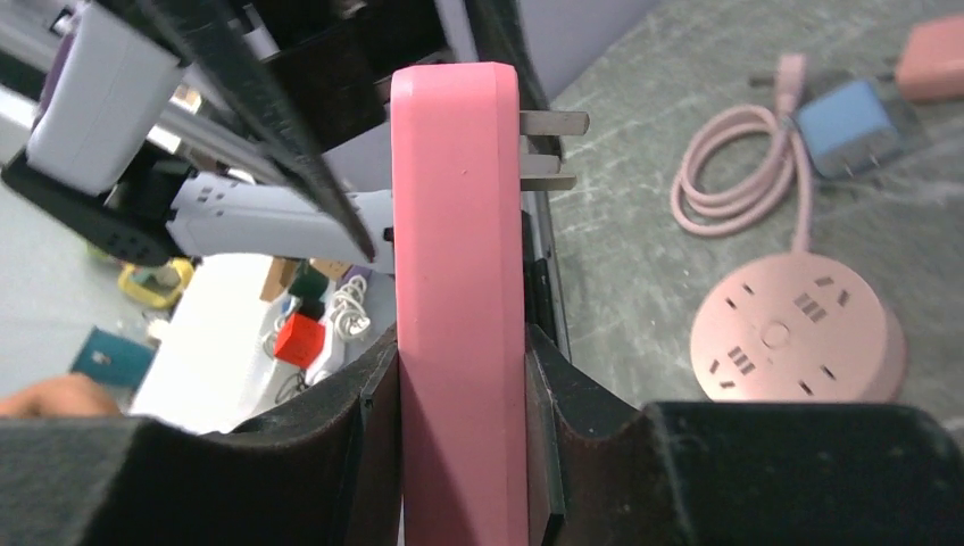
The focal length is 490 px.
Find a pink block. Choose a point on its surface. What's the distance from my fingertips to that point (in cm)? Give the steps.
Where the fingertips would meet: pixel (471, 332), depth ≈ 14.9 cm
Pink block: pixel (453, 99), depth ≈ 11.3 cm
Ahead = object depth - fingertip depth = 11.3 - 14.9 = -3.6 cm
Right of the fingertips ≈ -0.3 cm
Down from the fingertips ≈ -5.8 cm
Distance = √(ahead² + right² + down²) = √((-3.6)² + (-0.3)² + (-5.8)²) = 6.8 cm
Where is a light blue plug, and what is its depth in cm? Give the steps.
Position in the image: (852, 137)
Edge pixels: (828, 94), (866, 169)
Size in the image = √((866 - 828)² + (169 - 94)²) = 84 px
True size ≈ 5.2 cm
Distance = focal length · true size / size in the image = 490 · 5.2 / 84 = 30.3 cm
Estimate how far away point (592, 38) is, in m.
0.618
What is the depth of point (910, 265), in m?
0.259
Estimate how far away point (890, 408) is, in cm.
3.4
